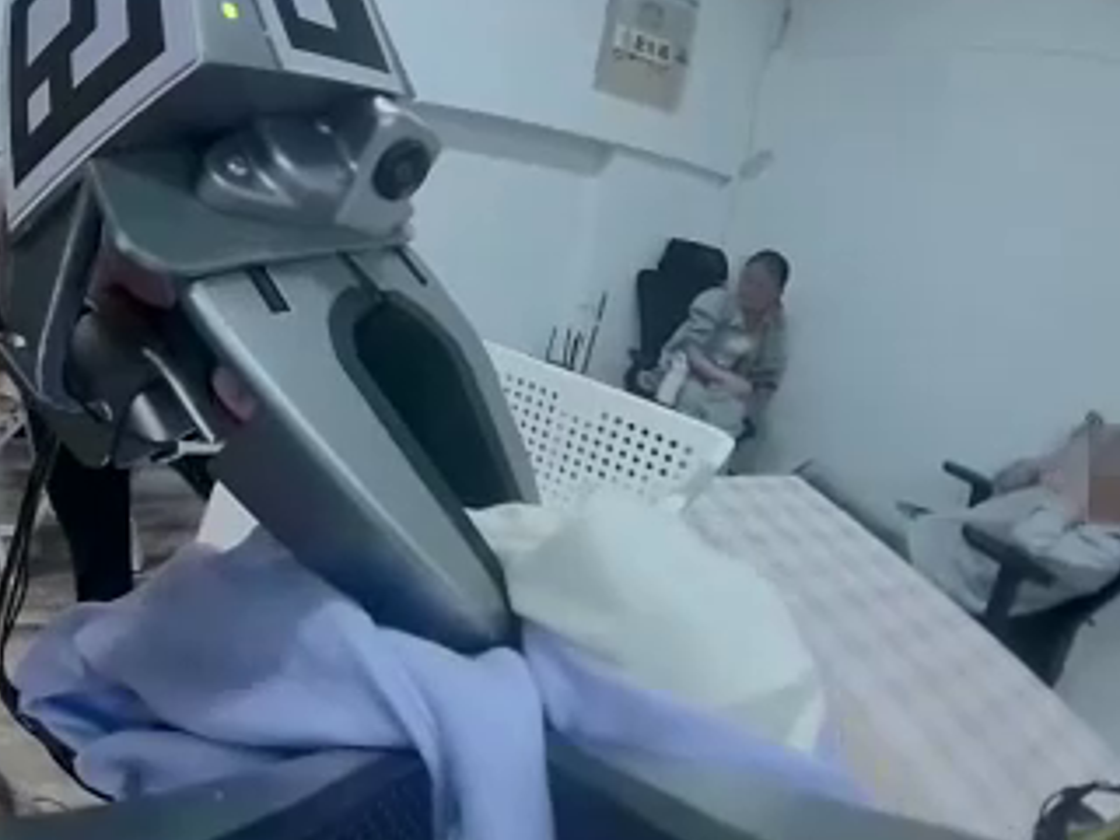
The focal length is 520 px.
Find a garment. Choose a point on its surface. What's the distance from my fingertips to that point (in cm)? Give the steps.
Where the fingertips would meet: pixel (469, 706), depth ≈ 10.7 cm
Garment: pixel (719, 330), depth ≈ 175.1 cm
Ahead = object depth − fingertip depth = 175.1 − 10.7 = 164.4 cm
Right of the fingertips ≈ 77.4 cm
Down from the fingertips ≈ -50.9 cm
Straight-line distance = √(ahead² + right² + down²) = √(164.4² + 77.4² + (-50.9)²) = 188.7 cm
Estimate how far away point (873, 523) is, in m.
1.120
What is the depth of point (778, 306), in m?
1.648
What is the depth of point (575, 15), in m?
1.457
